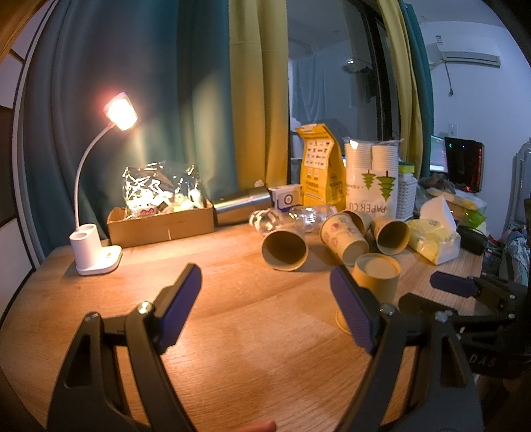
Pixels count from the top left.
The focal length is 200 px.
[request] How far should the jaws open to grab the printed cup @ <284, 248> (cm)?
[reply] 7.7 cm
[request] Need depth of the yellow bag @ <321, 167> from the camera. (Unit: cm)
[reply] 53.1 cm
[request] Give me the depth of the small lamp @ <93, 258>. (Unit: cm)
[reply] 28.4 cm
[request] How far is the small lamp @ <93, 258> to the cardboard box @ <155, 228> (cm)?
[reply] 16.5 cm
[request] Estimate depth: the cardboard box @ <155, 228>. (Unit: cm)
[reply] 41.3 cm
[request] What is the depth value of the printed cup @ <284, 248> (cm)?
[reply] 36.6 cm
